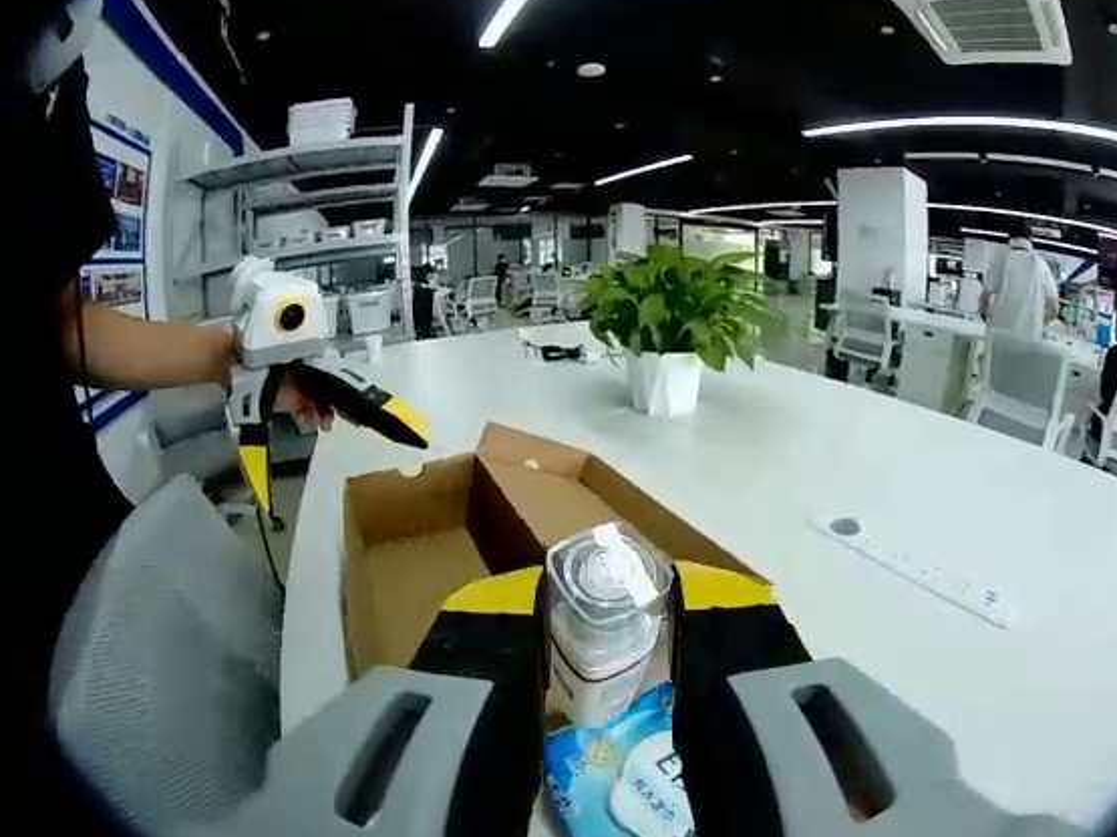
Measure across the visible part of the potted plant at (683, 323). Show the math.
True size ≈ 26.8 cm
Endpoints: (624, 350), (756, 292)
Apparent size = √((756 - 624)² + (350 - 292)²) = 144 px
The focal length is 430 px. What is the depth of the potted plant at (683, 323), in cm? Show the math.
Distance = focal length × true size / apparent size = 430 × 26.8 / 144 = 80.0 cm
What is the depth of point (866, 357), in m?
2.880
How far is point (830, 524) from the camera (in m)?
0.447
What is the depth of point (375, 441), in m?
0.693
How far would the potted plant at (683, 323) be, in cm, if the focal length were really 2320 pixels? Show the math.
Distance = focal length × true size / apparent size = 2320 × 26.8 / 144 = 431.8 cm
